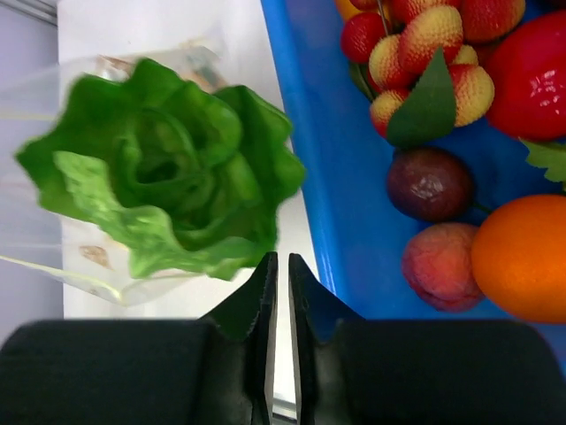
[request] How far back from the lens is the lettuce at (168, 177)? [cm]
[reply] 17.6 cm
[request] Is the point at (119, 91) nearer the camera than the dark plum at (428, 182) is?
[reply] Yep
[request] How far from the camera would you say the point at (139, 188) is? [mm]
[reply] 162 mm
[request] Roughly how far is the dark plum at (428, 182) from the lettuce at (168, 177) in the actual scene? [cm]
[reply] 17.7 cm
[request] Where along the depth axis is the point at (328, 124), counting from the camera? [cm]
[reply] 26.0 cm
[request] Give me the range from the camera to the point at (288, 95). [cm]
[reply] 23.4 cm
